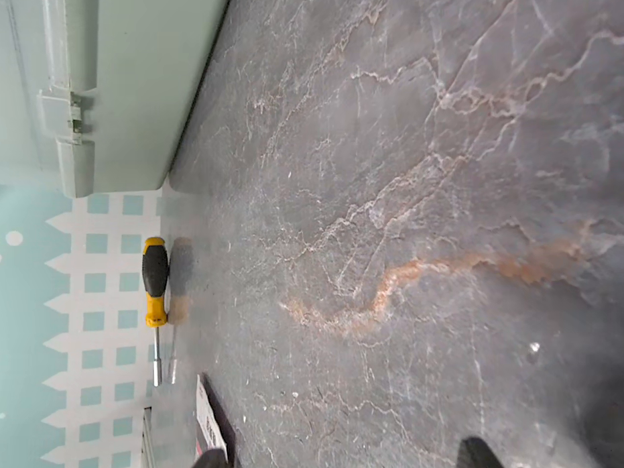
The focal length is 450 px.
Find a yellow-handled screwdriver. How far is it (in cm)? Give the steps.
Location: (155, 267)
Edges: (155, 237), (155, 386)
Apparent size = 386 - 237 = 149 px
Real size ≈ 20.1 cm
Distance = focal length × real size / apparent size = 450 × 20.1 / 149 = 60.7 cm
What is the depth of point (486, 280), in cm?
11.9
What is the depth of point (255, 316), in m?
0.283
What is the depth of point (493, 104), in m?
0.118
